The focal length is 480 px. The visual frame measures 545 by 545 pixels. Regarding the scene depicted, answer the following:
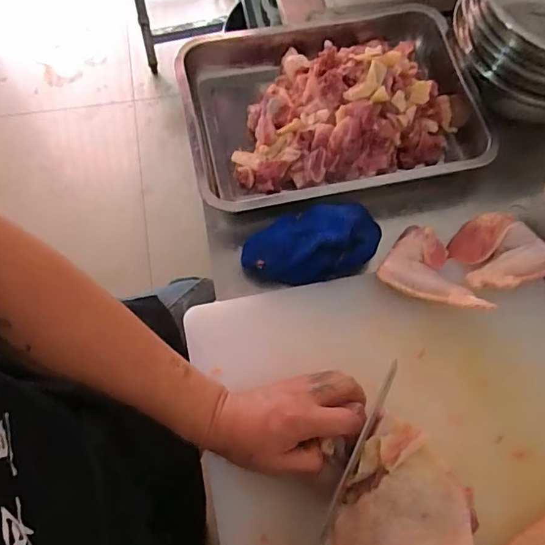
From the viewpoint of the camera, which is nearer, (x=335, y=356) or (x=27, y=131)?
(x=335, y=356)

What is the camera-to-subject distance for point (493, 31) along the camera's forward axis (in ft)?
2.029

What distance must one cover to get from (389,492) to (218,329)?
9.15 inches

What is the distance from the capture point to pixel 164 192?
1523 millimetres

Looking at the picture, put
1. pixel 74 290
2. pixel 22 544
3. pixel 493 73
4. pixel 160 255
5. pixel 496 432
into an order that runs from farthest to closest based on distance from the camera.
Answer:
pixel 160 255
pixel 493 73
pixel 496 432
pixel 74 290
pixel 22 544

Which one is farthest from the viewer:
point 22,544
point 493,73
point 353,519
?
point 493,73

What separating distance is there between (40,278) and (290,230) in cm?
28.0

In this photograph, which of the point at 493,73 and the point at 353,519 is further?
the point at 493,73

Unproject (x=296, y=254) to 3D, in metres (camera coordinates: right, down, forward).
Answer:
(0.024, -0.015, 0.521)

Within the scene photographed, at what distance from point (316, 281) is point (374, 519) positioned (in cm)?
25.1

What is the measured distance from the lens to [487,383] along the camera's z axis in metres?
0.491

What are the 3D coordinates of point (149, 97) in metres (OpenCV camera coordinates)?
(-0.405, -0.554, 1.652)

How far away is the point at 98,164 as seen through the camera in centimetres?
162.1

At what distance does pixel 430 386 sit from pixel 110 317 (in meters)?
0.327

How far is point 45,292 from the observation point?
33.7 cm

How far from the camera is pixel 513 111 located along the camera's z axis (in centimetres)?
64.7

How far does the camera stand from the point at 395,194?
646mm

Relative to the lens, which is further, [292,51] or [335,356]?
[292,51]

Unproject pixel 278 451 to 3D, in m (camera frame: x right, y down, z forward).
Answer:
(0.005, 0.154, 0.391)

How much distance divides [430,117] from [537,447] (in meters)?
0.400

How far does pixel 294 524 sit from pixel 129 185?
1.354 meters

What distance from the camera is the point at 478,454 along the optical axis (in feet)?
1.518

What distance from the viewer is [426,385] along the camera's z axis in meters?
0.494
